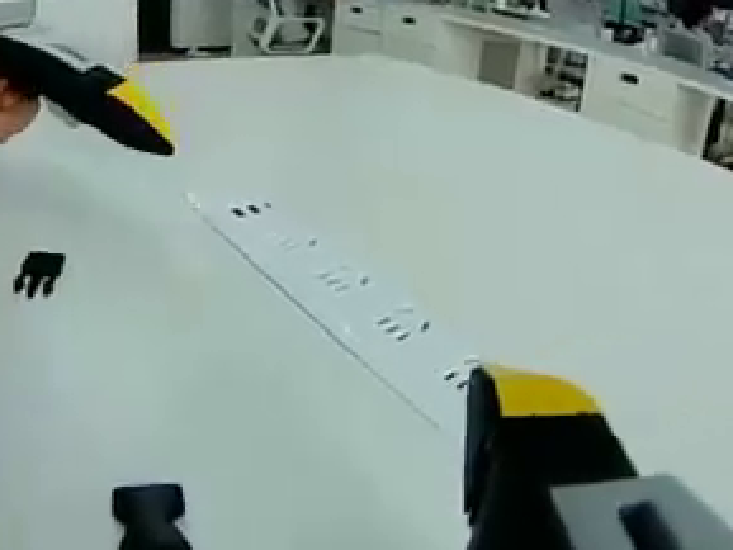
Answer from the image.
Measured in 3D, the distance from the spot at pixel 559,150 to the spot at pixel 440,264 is 11.9 in.
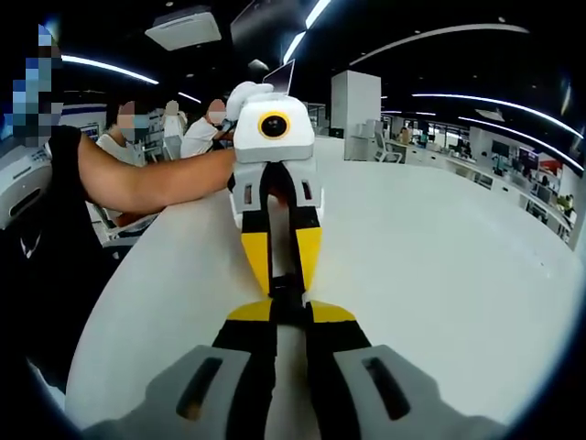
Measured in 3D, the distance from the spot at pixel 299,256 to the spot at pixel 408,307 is 3.9 in.
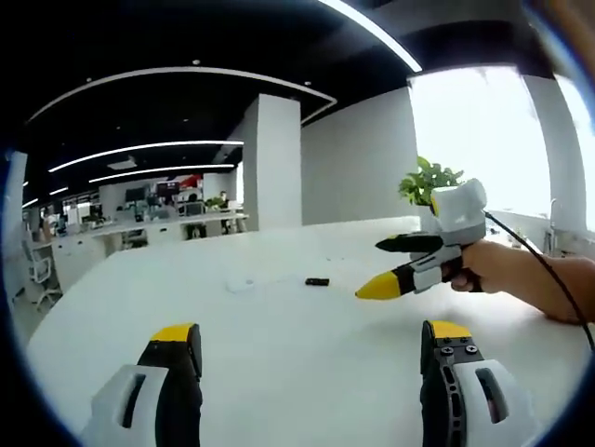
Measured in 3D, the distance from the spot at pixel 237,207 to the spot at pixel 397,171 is 156.8 in.
